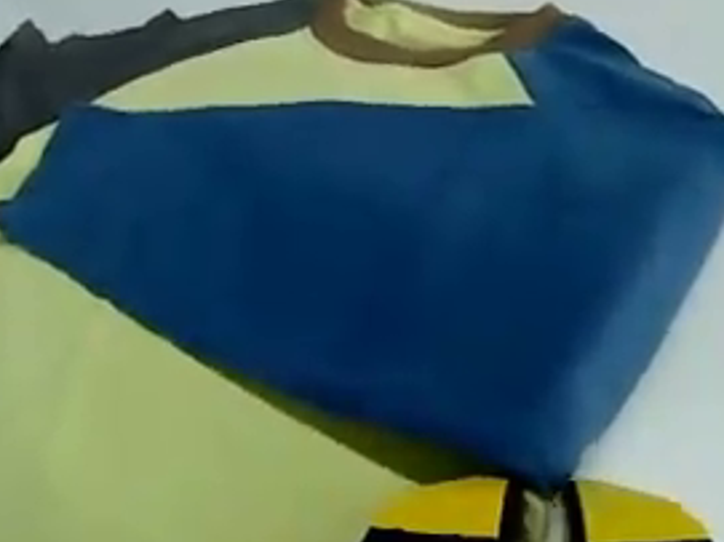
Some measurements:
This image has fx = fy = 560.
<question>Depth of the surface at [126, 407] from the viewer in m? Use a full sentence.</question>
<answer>The depth of the surface at [126, 407] is 0.168 meters.</answer>
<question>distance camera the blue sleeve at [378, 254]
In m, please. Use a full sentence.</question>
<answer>The blue sleeve at [378, 254] appears at a camera distance of 0.173 meters.</answer>
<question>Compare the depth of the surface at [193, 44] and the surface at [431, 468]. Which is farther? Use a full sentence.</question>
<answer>In terms of distance to the camera, between the surface at [193, 44] and the surface at [431, 468] the larger belongs to the surface at [193, 44].</answer>
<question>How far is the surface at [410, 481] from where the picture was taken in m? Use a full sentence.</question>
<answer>The z-distance from the camera to the surface at [410, 481] is 0.133 meters.</answer>
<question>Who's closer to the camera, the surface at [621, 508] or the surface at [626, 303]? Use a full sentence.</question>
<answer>Between the surface at [626, 303] and the surface at [621, 508], the nearer to the camera turns out to be the surface at [621, 508].</answer>
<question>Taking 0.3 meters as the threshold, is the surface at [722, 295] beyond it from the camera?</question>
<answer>no</answer>
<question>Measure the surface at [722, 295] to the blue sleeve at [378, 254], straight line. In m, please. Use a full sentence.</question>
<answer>Measured point to point, the surface at [722, 295] and the blue sleeve at [378, 254] are 0.103 meters apart.</answer>
